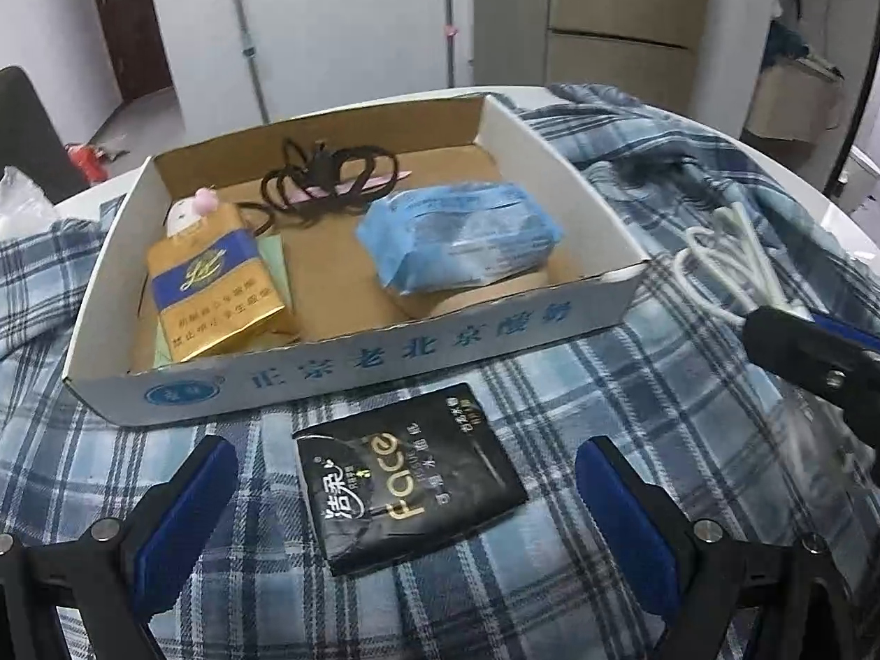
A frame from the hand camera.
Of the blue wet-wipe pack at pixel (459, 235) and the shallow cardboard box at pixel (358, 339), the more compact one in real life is the blue wet-wipe pack.
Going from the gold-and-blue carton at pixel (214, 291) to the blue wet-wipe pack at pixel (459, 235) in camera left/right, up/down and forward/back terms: 0.101 meters to the right, 0.022 meters up and 0.000 meters forward.
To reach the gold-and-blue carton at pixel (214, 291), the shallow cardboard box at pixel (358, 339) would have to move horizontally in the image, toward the left.
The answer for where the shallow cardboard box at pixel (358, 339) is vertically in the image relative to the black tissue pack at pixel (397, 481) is up.
